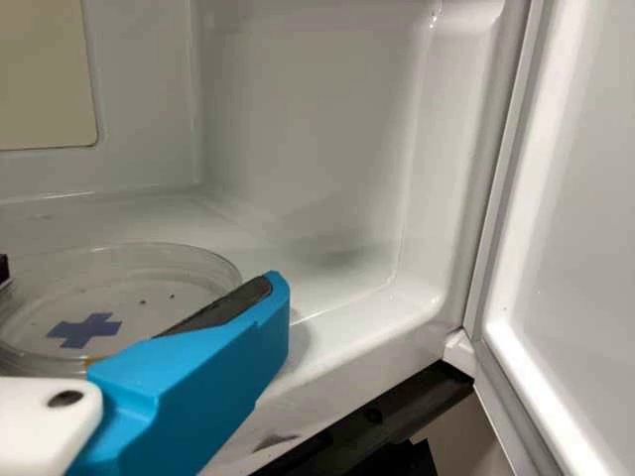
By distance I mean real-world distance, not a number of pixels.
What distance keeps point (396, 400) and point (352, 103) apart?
0.515 ft

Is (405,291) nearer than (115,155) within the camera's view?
Yes

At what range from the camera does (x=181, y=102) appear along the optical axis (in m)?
0.346

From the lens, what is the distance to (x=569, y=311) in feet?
0.506

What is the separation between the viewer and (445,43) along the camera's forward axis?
19.9 cm

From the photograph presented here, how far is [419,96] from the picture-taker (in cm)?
21.5

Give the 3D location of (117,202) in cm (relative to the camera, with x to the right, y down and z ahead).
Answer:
(-14.7, -2.6, 33.1)

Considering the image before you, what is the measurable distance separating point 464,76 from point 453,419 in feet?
0.567

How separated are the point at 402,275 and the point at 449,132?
0.078 metres

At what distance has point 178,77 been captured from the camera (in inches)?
13.31

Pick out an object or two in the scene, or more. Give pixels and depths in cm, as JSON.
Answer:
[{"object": "petri dish", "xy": [112, 298], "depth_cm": 19.9}]

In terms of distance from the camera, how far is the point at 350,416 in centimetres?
20.8

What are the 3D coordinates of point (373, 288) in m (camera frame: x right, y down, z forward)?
(0.030, 0.027, 0.237)

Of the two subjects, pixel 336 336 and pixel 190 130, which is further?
pixel 190 130

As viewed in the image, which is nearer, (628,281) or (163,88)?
(628,281)

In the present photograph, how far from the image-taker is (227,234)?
11.71 inches

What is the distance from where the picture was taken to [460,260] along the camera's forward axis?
0.217 meters

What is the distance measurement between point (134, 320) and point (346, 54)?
17.2 centimetres
